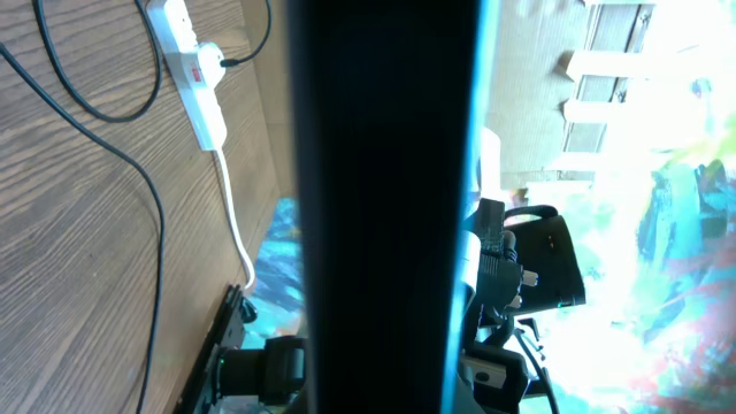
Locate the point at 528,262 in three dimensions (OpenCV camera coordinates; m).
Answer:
(0.094, 0.033, 0.220)

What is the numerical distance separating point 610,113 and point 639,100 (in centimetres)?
7.8

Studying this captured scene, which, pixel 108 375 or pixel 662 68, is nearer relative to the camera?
pixel 108 375

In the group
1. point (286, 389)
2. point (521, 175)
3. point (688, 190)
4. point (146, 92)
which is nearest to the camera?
point (146, 92)

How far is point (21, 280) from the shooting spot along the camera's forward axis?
274 millimetres

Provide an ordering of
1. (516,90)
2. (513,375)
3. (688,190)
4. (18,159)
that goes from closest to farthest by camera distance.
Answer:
(513,375) → (18,159) → (516,90) → (688,190)

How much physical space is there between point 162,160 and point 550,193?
2.995 feet

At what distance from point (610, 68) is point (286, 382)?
94.1 cm

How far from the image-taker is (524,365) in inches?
6.88

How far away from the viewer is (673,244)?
1132 millimetres

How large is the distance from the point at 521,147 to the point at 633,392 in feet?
3.809

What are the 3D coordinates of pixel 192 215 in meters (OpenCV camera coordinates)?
(-0.251, 0.012, 0.530)

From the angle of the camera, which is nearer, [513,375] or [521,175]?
[513,375]

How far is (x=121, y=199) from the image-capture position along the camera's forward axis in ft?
1.263

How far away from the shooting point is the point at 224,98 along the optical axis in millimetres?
662

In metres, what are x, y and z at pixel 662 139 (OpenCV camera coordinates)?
(0.766, -0.177, 0.965)

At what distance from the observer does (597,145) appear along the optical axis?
0.946 meters

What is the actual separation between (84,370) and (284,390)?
22.5cm

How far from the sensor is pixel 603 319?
4.028 ft

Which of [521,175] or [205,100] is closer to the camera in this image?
[205,100]

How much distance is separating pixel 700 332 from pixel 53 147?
71.84 inches

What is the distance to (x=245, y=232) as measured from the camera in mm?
735

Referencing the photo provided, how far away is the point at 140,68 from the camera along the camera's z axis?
16.72 inches
